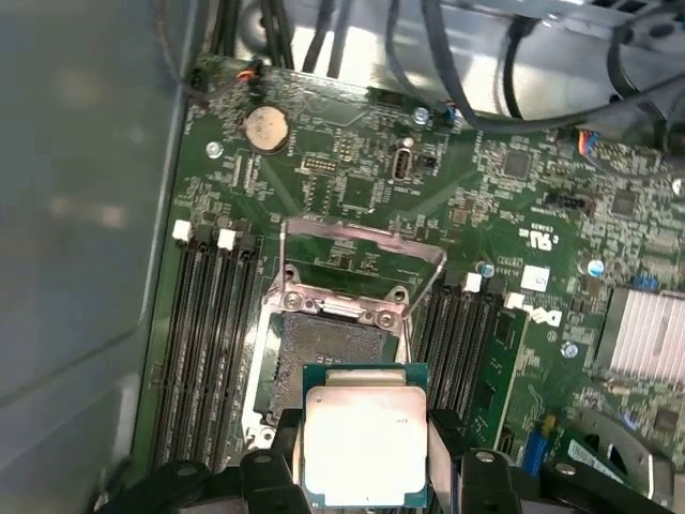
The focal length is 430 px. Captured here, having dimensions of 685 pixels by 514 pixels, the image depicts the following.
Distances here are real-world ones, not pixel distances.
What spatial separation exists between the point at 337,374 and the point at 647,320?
0.533 ft

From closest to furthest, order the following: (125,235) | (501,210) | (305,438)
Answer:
(305,438)
(125,235)
(501,210)

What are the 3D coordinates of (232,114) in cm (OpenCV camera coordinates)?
(-5.2, -7.2, 20.3)

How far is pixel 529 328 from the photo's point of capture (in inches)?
8.53

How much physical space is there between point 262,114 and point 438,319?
0.13 meters

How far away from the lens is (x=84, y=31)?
122 millimetres

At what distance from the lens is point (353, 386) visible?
15.2 centimetres

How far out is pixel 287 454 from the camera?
117mm

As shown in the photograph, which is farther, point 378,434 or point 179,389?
point 179,389

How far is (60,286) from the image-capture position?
0.14m

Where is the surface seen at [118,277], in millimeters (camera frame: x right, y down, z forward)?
(-91, 6, 173)

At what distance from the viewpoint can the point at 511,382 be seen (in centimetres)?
18.4

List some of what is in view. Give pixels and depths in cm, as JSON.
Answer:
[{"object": "open socket", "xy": [322, 347], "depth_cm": 21.1}, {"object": "cpu", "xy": [364, 443], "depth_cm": 14.8}]

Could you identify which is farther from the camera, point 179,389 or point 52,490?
point 179,389

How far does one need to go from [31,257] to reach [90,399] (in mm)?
78

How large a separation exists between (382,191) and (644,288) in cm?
14.2

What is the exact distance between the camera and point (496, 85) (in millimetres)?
217

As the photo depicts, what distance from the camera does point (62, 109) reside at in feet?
0.39
